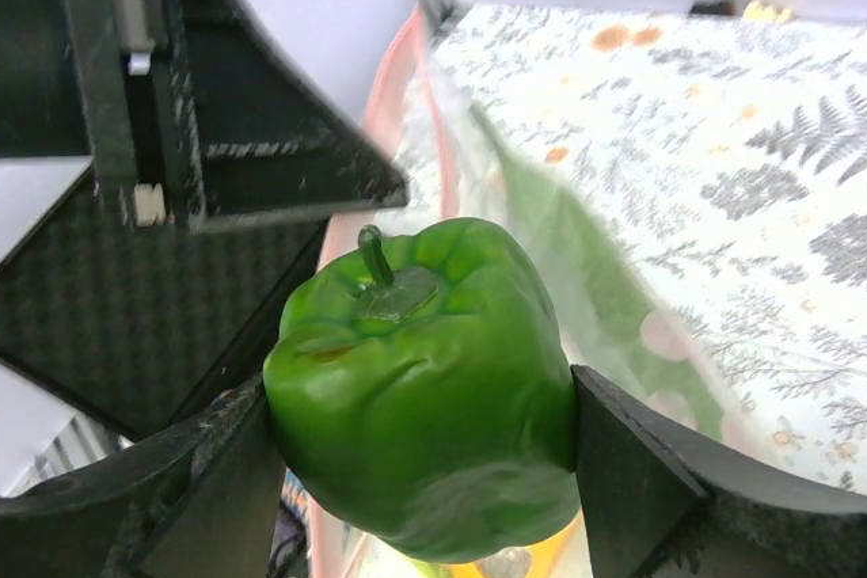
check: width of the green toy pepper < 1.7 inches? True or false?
false

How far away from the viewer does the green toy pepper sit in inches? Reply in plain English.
The green toy pepper is at a depth of 4.5 inches.

